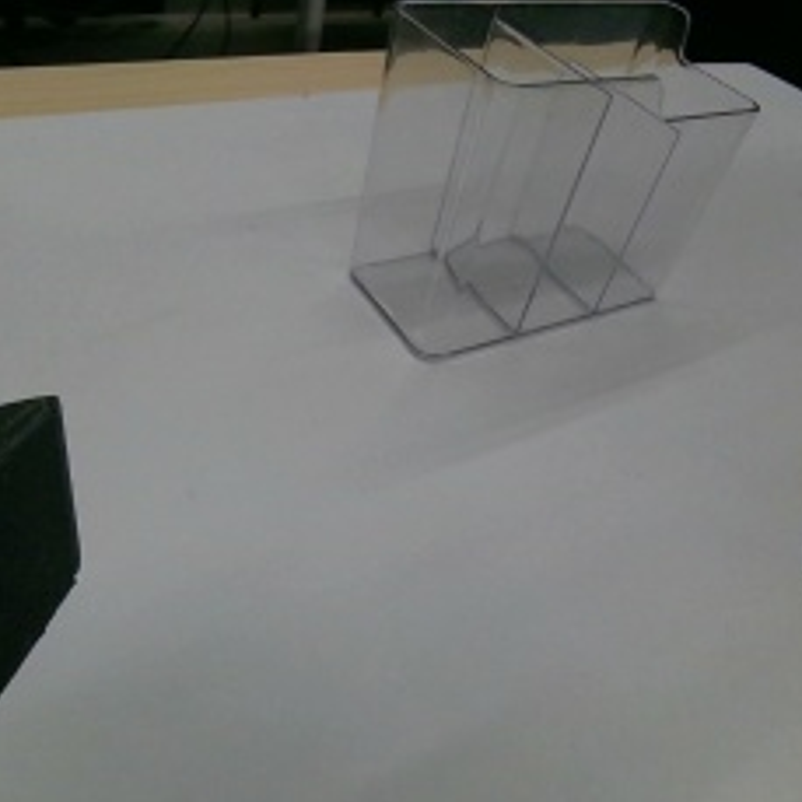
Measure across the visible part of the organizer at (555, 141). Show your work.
True size ≈ 13.1 cm
Opposite edges: (365, 180), (716, 180)
Size in the image = 716 − 365 = 351 px
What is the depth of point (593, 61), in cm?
28.7
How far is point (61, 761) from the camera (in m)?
0.16
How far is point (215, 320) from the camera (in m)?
0.27
